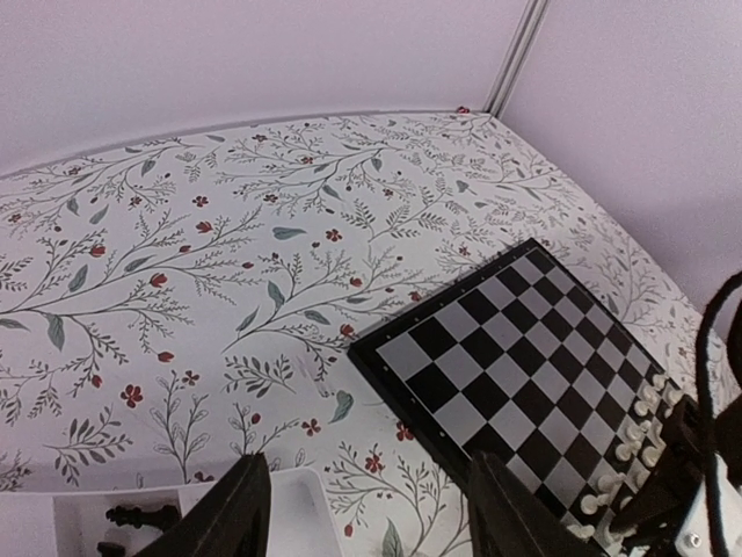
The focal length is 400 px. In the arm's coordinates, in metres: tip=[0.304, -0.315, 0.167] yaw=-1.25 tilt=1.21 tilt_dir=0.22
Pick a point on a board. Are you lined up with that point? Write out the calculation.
Board: pixel (514, 366)
Where the gripper would land, going straight down: (303, 529)
Gap right in the picture ≈ 0.162 m
Gap up in the picture ≈ 0.130 m
Picture right, in the arm's axes = (cos(yaw), sin(yaw)) = (cos(-1.25), sin(-1.25)) = (0.315, -0.949)
Picture up, in the arm's axes = (-sin(yaw), cos(yaw)) = (0.949, 0.315)
Move = gap right × picture right + gap up × picture up = 0.162 × (0.315, -0.949) + 0.130 × (0.949, 0.315) = (0.174, -0.113) m
Target = tip + move = (0.304, -0.315) + (0.174, -0.113) = (0.478, -0.428) m
Distance to move = √(0.174² + (-0.113)²) = 0.207 m
Lined up (within 0.02 m)? 0.207 ≥ 0.02, so no
